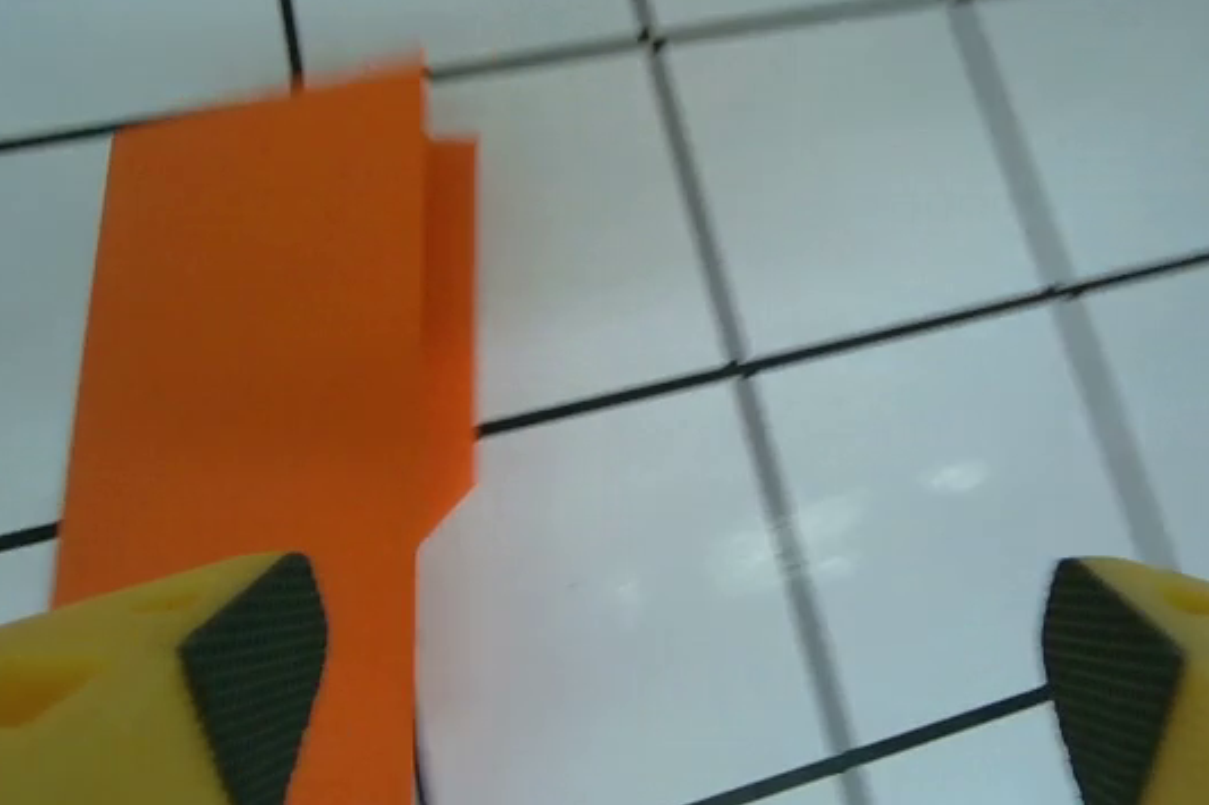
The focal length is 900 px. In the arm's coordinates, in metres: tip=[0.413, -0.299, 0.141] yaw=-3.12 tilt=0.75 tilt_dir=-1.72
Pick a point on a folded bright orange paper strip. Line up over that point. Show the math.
Folded bright orange paper strip: pixel (268, 336)
Where the gripper would land: (594, 557)
Gap right in the picture: about -0.081 m
Gap up in the picture: about 0.052 m
Picture right, in the arm's axes = (cos(yaw), sin(yaw)) = (cos(-3.12), sin(-3.12)) = (-1.000, -0.022)
Picture up, in the arm's axes = (-sin(yaw), cos(yaw)) = (0.022, -1.000)
Move = gap right * picture right + gap up * picture up = -0.081 * (-1.000, -0.022) + 0.052 * (0.022, -1.000) = (0.082, -0.050) m
New position = tip + move = (0.413, -0.299) + (0.082, -0.050) = (0.495, -0.349) m
Distance to move = sqrt(0.082^2 + (-0.050)^2) = 0.096 m
Already lined up (within 0.02 m)? 0.096 >= 0.02, so no
